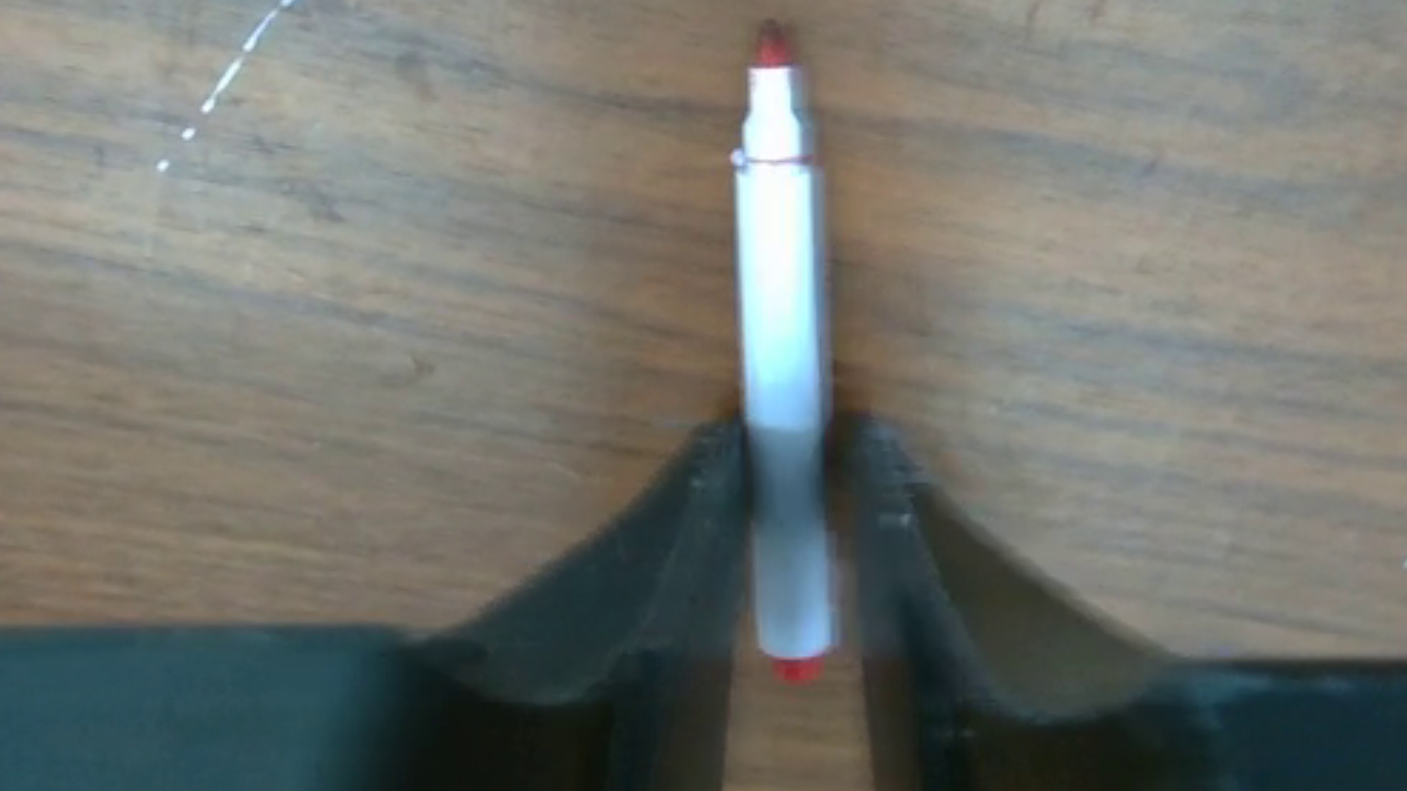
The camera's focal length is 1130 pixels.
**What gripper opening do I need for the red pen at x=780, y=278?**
Roughly 1.1 cm

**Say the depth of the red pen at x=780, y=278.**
Roughly 13.8 cm

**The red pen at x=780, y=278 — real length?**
Roughly 8.5 cm

